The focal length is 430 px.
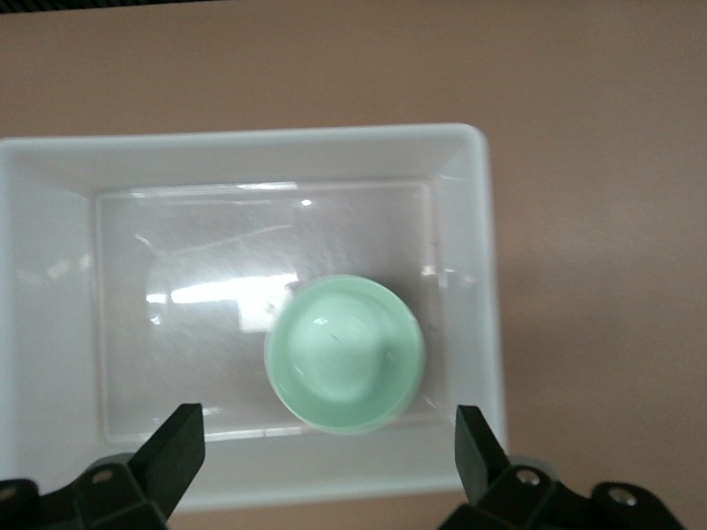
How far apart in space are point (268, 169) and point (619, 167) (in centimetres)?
32.1

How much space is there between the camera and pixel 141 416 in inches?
14.38

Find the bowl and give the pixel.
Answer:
(345, 353)

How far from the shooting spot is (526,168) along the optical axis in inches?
15.46

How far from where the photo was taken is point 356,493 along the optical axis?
0.28 metres

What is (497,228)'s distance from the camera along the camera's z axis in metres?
0.39

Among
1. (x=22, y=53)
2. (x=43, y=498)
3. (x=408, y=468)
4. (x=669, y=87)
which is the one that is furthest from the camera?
(x=669, y=87)

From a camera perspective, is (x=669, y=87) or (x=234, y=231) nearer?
(x=234, y=231)

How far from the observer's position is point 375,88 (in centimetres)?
38.7

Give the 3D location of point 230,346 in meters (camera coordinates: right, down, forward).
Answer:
(-0.110, 0.067, 0.372)

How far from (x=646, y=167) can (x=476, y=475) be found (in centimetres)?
39.6

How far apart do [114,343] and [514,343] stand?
351 millimetres

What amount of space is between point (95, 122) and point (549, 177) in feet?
1.34

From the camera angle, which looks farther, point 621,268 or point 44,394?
point 621,268

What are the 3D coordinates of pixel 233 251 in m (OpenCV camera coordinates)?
(-0.108, -0.016, 0.375)

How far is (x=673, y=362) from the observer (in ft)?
1.29

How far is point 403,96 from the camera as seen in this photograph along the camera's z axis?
0.39m

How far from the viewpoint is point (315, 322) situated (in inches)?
14.85
